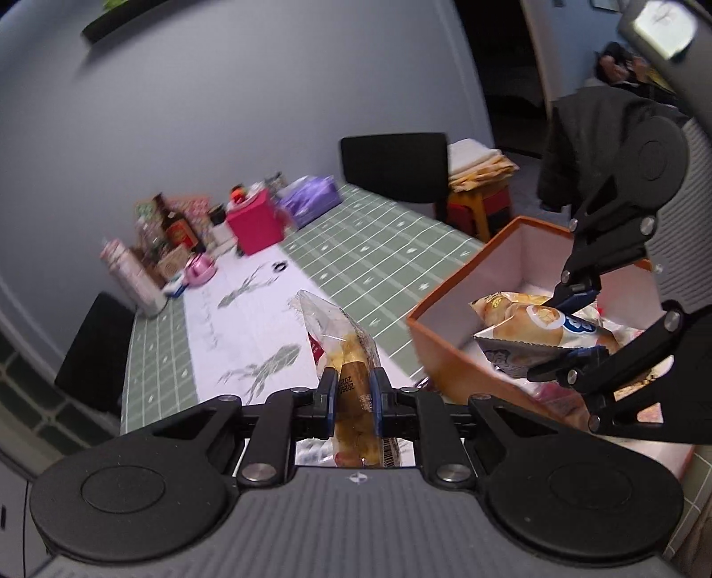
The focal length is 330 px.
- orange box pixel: (450, 355)
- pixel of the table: (392, 248)
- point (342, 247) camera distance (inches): 27.2
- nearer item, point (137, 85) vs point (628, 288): point (628, 288)
